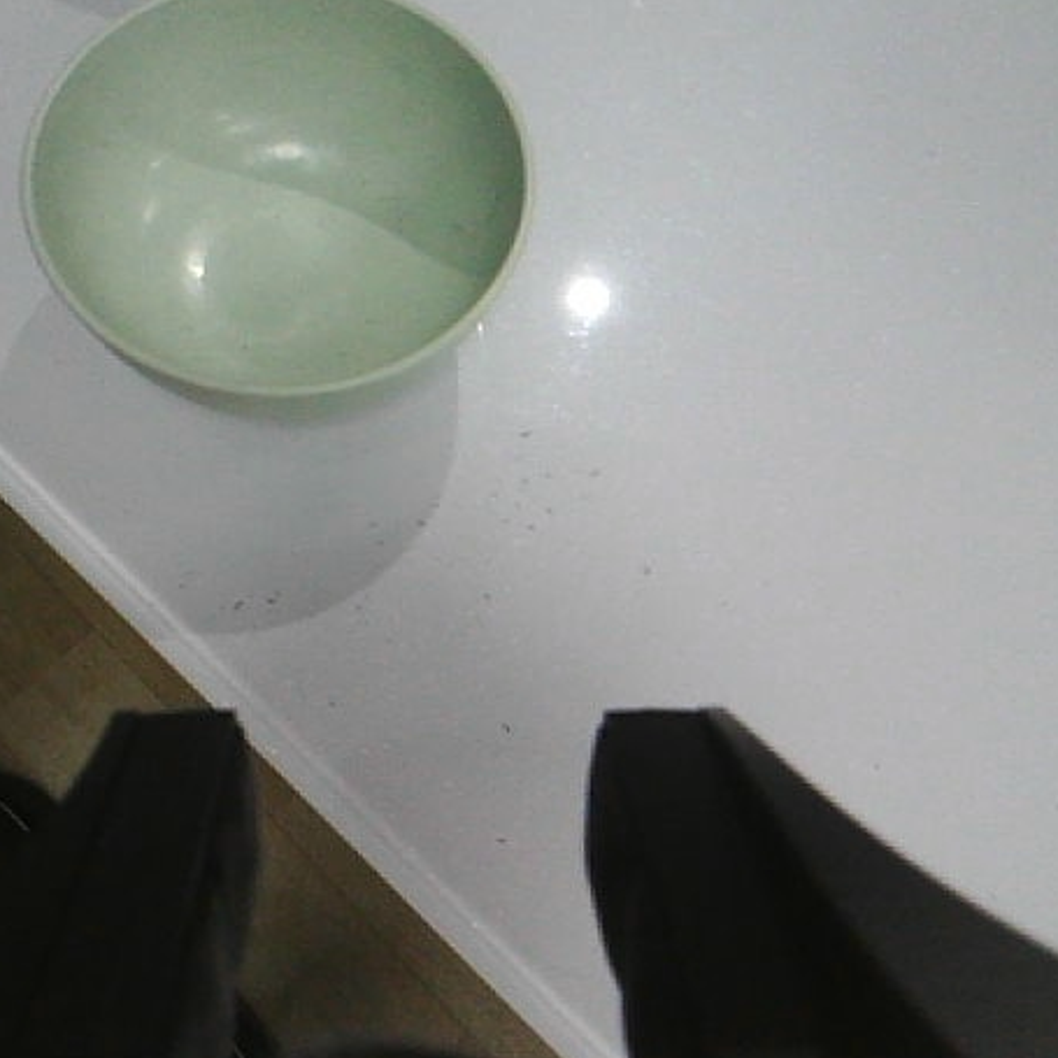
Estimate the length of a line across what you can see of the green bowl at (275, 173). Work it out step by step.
Actual size ≈ 12.9 cm
Edge pixels: (24, 186), (526, 186)
Apparent size = 526 - 24 = 502 px
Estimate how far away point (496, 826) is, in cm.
30.5
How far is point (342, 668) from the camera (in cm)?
31.8
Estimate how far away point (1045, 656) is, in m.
0.329
